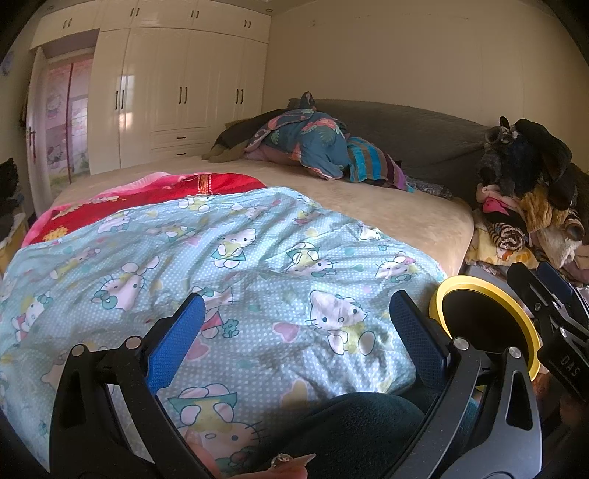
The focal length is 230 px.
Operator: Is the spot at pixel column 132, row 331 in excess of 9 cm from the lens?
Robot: yes
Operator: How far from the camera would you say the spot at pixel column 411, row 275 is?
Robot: ~39.5 cm
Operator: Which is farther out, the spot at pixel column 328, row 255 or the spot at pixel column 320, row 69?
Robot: the spot at pixel column 320, row 69
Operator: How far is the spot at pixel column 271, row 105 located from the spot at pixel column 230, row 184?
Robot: ~260.0 cm
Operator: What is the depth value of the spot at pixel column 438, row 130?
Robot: ~132.3 cm
